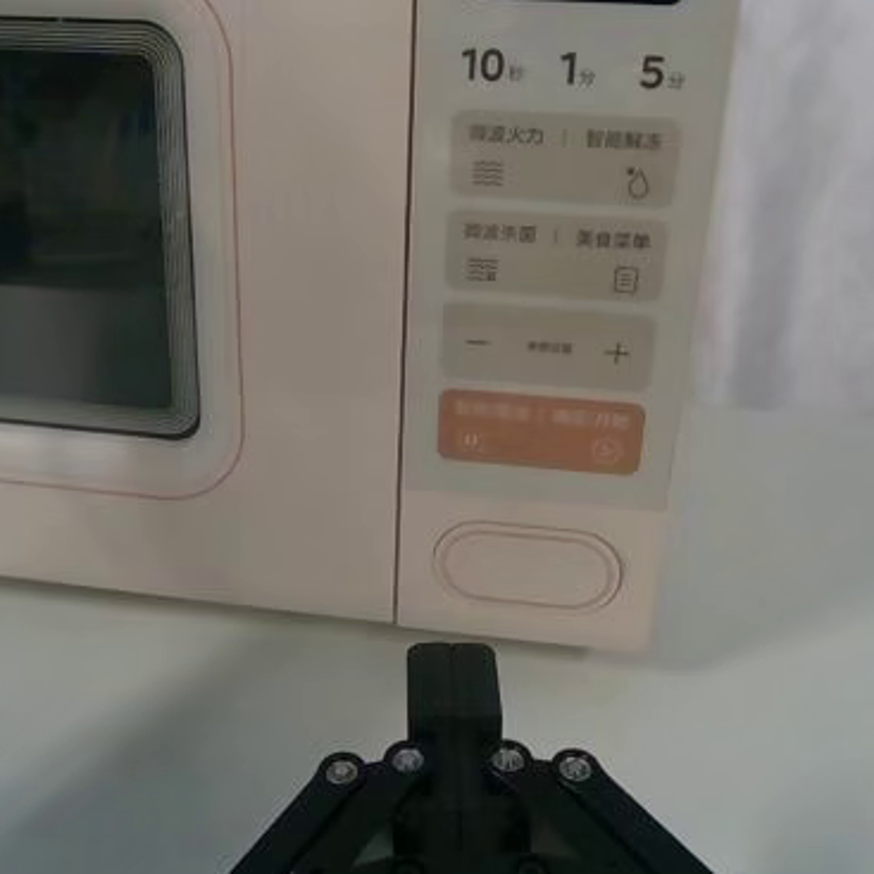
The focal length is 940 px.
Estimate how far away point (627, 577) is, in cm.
28.6
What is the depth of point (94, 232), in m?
0.277
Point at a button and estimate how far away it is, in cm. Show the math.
Location: (491, 563)
Opposite edges: (434, 555), (621, 576)
Size in pixels = sqrt((621 - 434)^2 + (576 - 555)^2) = 188 px
Physical size ≈ 5.7 cm
Distance = focal length * physical size / size in pixels = 940 * 5.7 / 188 = 28.5 cm
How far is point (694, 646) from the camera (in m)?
0.321
